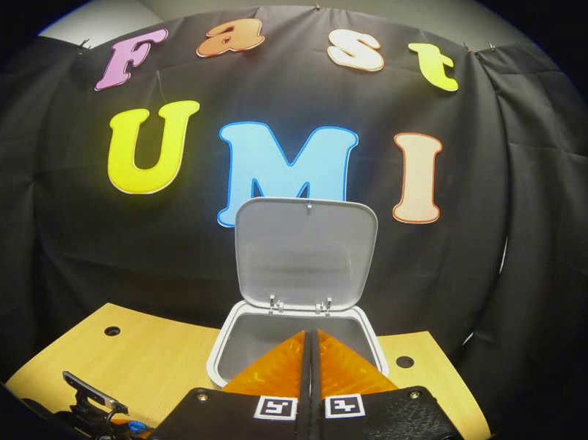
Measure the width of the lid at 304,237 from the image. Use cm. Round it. About 20 centimeters, judging by the image.
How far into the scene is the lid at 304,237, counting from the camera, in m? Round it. 0.32 meters, roughly.
